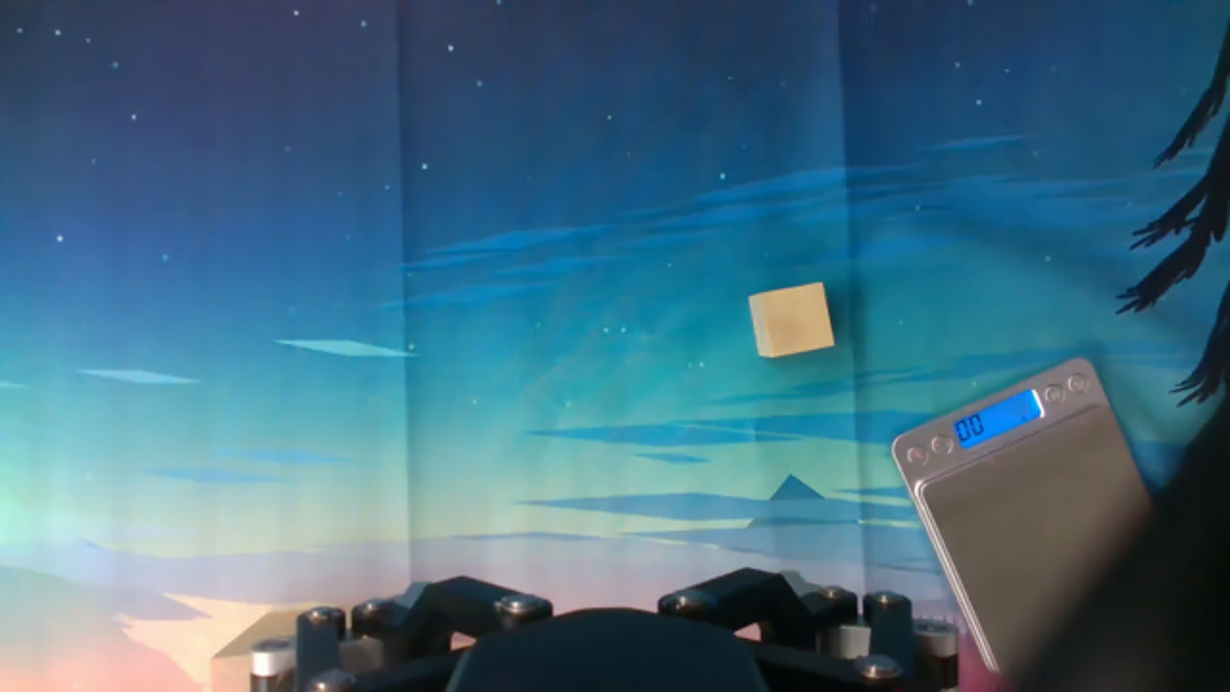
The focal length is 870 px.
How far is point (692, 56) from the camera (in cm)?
42.3
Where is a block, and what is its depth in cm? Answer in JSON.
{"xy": [792, 325], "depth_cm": 40.0}
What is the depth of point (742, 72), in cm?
42.3
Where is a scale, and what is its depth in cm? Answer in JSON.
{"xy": [1019, 468], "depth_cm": 41.6}
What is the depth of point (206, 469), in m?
0.42
